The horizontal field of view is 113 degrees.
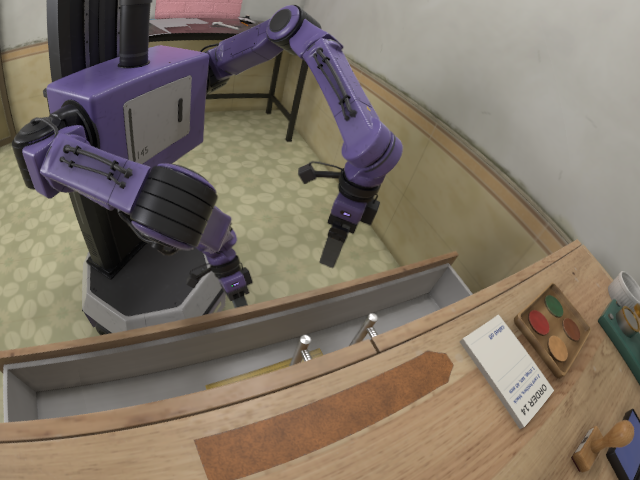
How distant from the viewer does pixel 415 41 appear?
1.202m

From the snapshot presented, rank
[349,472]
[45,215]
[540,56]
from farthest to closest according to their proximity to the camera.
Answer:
[45,215]
[540,56]
[349,472]

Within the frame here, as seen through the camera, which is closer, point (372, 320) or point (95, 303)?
point (372, 320)

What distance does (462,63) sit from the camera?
3.381ft

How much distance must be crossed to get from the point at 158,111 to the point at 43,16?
1.936 m

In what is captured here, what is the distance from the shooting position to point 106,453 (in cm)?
17.2

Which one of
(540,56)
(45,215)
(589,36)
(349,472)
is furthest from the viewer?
(45,215)

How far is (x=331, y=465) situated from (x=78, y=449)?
0.205 meters

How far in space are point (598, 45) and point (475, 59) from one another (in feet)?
1.581

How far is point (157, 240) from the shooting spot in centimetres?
33.5

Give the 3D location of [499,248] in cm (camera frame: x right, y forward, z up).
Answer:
(64.7, 104.4, -3.1)

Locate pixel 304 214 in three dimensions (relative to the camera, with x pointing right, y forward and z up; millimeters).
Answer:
(-80, 1675, 132)

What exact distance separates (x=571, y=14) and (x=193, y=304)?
1.479 meters

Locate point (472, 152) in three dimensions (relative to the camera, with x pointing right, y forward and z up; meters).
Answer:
(0.565, 1.079, 0.324)

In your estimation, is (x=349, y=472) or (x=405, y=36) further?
(x=405, y=36)

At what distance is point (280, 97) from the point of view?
248.0cm

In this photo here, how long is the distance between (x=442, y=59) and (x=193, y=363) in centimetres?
136.8

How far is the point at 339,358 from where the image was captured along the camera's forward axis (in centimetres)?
29.0

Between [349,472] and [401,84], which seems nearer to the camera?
[349,472]

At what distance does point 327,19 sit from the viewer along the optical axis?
1742 mm

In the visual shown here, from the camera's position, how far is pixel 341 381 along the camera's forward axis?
27.2 centimetres

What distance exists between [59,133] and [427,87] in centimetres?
130.4

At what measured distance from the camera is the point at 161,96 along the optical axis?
21.32 inches
